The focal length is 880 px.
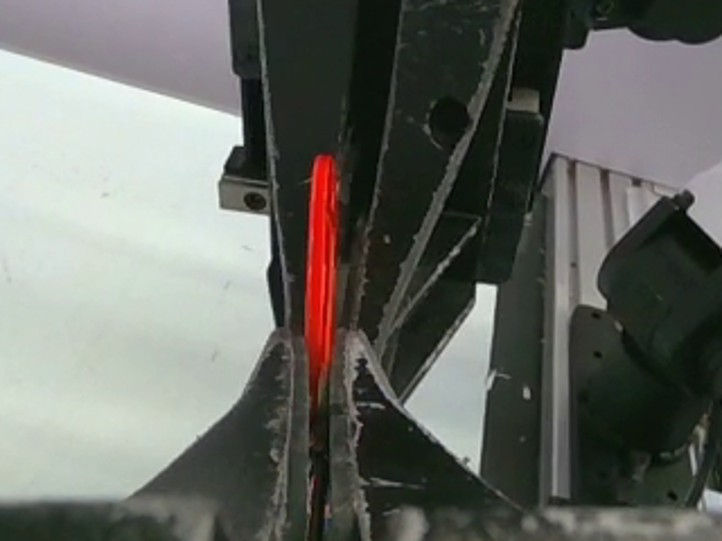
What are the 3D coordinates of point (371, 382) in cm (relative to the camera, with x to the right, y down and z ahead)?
(0.1, 1.5, 11.8)

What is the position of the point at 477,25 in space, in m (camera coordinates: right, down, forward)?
(0.021, -0.045, 0.163)

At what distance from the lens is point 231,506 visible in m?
0.08

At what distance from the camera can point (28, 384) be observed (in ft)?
1.56

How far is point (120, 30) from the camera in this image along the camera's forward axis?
31.61 inches

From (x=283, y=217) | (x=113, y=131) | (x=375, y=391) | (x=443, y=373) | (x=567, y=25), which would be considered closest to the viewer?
(x=375, y=391)

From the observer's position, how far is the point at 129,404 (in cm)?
48.0

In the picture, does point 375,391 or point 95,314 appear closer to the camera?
point 375,391

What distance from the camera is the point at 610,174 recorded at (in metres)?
0.81

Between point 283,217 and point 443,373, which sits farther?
point 443,373

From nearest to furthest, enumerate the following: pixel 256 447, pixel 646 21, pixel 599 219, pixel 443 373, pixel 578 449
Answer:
pixel 256 447 → pixel 646 21 → pixel 578 449 → pixel 443 373 → pixel 599 219

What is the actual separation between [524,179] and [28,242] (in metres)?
0.44

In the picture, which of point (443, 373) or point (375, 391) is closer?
point (375, 391)

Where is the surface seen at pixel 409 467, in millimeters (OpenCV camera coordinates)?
(5, 20, 89)

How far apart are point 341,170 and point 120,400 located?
0.35m

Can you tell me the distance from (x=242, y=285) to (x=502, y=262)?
374mm

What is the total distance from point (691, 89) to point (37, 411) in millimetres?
586

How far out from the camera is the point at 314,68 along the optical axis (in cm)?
16.9

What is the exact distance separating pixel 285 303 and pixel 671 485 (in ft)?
1.26

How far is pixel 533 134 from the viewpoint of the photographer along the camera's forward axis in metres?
0.20

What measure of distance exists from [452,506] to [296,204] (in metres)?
0.10

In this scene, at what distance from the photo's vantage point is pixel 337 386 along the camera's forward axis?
0.12 metres

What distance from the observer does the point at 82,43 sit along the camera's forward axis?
81.8cm
